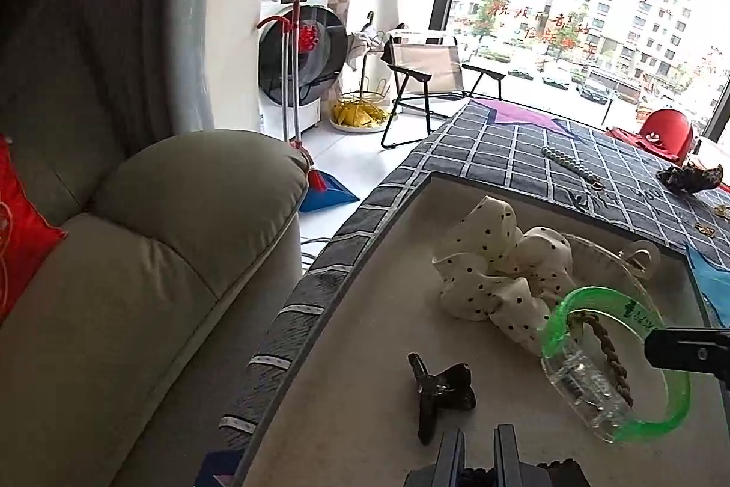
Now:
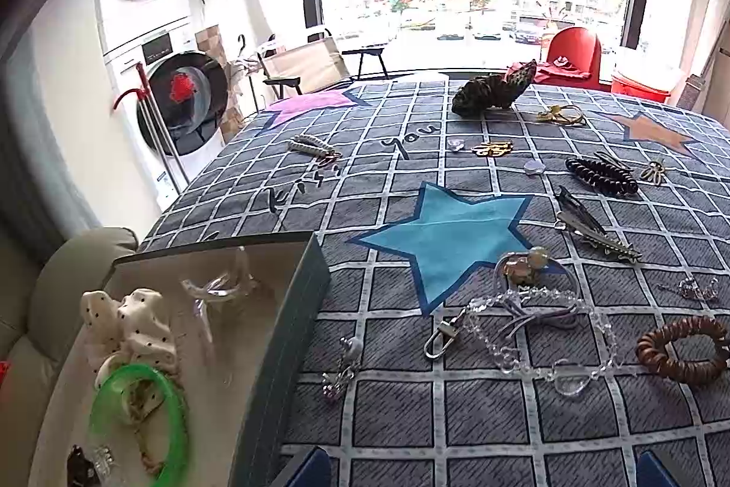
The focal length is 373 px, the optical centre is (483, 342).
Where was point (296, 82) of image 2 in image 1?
[426, 78]
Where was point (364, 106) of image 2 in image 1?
[583, 143]
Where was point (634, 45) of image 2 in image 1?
[715, 139]
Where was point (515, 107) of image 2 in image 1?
[697, 196]
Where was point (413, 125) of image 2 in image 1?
[642, 183]
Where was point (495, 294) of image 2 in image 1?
out of view
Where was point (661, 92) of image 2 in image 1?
out of view
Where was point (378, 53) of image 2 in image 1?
[499, 78]
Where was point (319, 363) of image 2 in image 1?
hidden
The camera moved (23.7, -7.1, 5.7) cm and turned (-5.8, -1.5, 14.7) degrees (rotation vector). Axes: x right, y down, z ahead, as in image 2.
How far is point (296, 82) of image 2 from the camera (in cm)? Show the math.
In image 1: (426, 78)
Lens distortion: too large to triangulate
Estimated depth: about 98.1 cm
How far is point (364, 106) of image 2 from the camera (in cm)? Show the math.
In image 1: (583, 143)
Lens distortion: too large to triangulate
Estimated depth: about 40.6 cm
